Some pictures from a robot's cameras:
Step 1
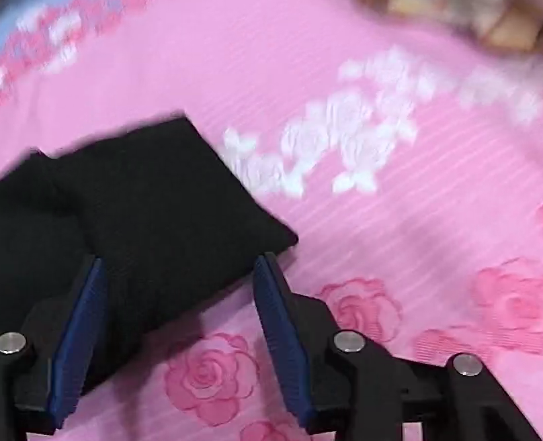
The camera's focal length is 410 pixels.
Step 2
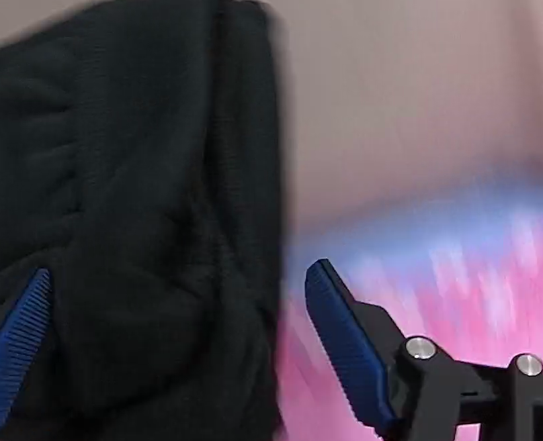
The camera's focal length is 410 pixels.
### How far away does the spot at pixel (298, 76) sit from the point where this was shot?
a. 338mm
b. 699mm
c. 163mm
a.

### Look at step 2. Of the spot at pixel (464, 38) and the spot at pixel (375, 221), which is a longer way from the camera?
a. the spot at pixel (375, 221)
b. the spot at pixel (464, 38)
a.

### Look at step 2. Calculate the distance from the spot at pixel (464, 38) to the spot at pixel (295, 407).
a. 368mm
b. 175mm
a.

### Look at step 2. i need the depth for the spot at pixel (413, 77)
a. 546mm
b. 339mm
b.

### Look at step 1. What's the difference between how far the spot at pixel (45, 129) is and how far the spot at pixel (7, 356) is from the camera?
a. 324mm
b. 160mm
b.

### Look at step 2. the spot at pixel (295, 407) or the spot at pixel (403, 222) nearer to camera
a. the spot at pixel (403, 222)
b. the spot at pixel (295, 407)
b.

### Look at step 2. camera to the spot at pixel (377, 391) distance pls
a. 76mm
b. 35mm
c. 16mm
a.

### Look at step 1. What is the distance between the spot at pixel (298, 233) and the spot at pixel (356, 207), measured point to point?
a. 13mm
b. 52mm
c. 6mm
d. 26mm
d.

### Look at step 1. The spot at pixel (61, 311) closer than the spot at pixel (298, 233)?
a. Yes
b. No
a.

